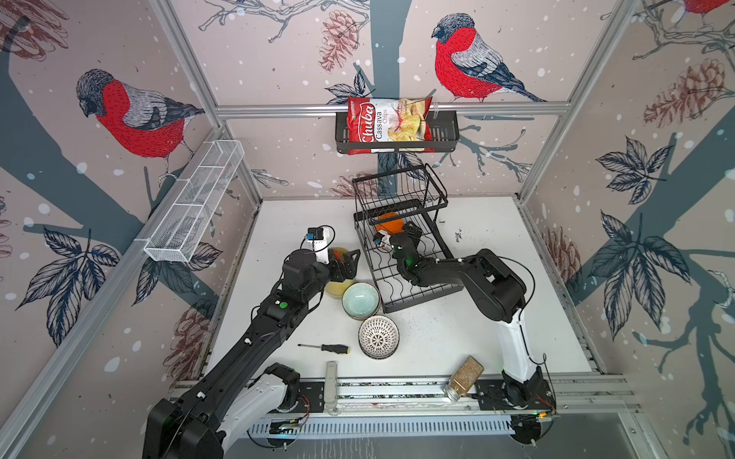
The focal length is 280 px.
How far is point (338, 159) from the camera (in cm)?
113.1
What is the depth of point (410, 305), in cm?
89.7
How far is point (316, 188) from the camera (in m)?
1.243
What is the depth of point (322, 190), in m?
1.251
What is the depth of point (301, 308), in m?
0.576
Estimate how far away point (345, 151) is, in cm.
93.4
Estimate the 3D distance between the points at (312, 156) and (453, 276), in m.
0.756
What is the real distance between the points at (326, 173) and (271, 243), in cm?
36.5
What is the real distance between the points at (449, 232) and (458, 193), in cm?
25.1
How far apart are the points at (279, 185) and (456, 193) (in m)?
0.799
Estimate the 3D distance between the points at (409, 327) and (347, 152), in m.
0.598
